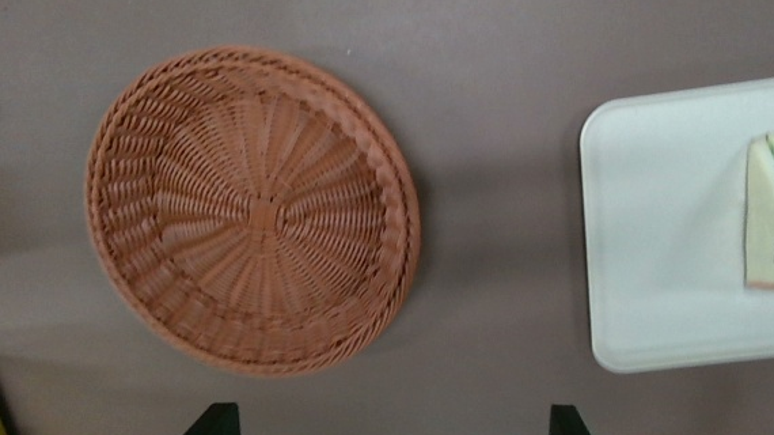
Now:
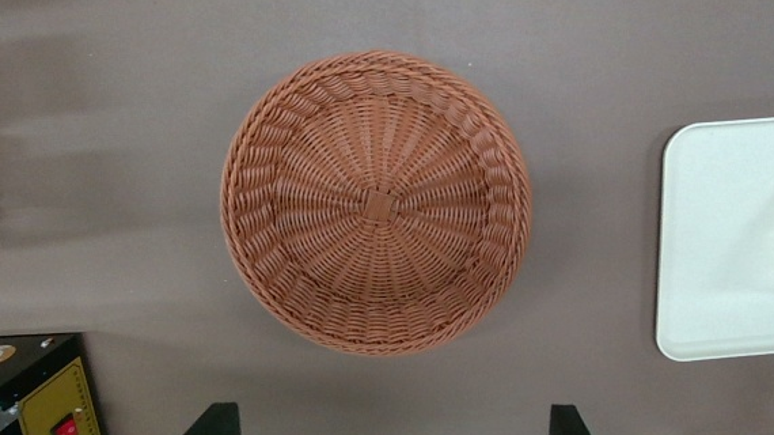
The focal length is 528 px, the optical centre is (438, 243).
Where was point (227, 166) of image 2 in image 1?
[87, 182]
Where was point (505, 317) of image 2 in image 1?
[422, 328]
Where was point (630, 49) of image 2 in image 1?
[530, 20]
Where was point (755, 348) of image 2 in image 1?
[711, 354]
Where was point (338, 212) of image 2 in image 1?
[223, 224]
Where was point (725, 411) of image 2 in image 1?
[683, 423]
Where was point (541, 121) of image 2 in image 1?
[436, 110]
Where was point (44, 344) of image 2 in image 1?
out of view
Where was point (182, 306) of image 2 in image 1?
[84, 327]
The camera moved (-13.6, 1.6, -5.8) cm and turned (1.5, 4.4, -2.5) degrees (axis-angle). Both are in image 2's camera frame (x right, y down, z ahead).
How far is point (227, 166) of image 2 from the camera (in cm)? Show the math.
Same point in image 1: (87, 182)
Lens distortion: small
With the camera's turn undone = (87, 182) rotated by (-1.5, -4.4, 2.5) degrees = (29, 176)
Disparity in x = 29 - 227 = -198 px
Pixels from centre = 29 - 438 = -409 px
Depth = (focal length * move right - pixels from centre * move ahead) / disparity = (528 * (-13.6) - (-409) * (-5.8)) / (-198) = (-7180.8 - 2372.2) / (-198) = -9553 / (-198) = 48.2 cm
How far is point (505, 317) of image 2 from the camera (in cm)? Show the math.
Same point in image 1: (422, 328)
Lens distortion: small
With the camera's turn undone = (422, 328) rotated by (-1.5, -4.4, 2.5) degrees = (377, 341)
Disparity in x = 377 - 505 = -128 px
Pixels from centre = 377 - 438 = -61 px
Depth = (focal length * move right - pixels from centre * move ahead) / disparity = (528 * (-13.6) - (-61) * (-5.8)) / (-128) = (-7180.8 - 353.8) / (-128) = -7534.6 / (-128) = 58.9 cm
